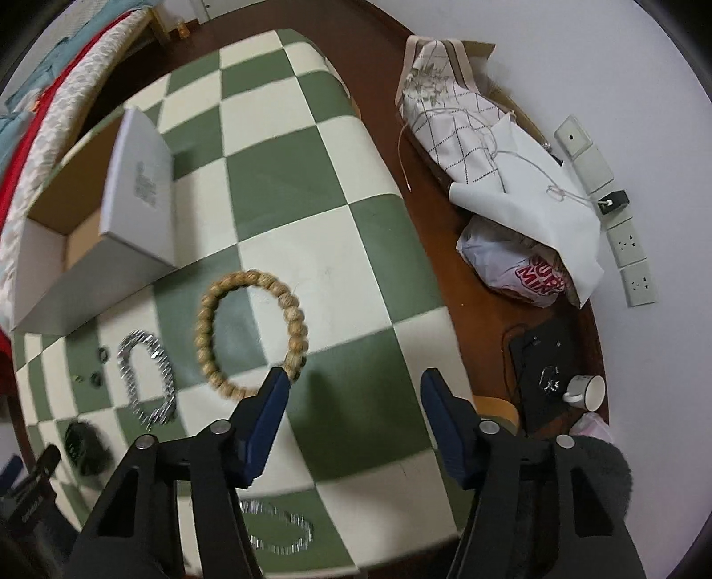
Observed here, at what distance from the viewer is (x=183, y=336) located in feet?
0.507

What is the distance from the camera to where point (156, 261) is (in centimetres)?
14.1

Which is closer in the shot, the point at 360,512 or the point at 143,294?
the point at 360,512

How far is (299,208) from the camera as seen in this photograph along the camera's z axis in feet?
0.547

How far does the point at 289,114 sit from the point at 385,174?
0.325 ft

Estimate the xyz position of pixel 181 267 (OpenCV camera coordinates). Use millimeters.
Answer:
(-119, -24, 161)

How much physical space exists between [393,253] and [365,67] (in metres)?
1.036

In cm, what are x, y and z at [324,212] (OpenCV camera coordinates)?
(-1.9, -5.7, 16.6)

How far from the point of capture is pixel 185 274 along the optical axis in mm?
161

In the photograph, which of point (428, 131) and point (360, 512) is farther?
point (428, 131)

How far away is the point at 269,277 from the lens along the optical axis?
0.514 feet

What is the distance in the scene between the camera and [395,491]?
14.0 cm

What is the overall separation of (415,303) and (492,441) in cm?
9.9

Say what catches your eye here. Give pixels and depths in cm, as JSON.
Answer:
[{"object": "table", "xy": [356, 222], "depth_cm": 16.5}]

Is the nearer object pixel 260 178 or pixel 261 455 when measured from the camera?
pixel 261 455

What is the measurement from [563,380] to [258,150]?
2.592 ft

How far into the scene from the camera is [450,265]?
0.615 metres

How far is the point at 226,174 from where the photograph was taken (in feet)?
0.564
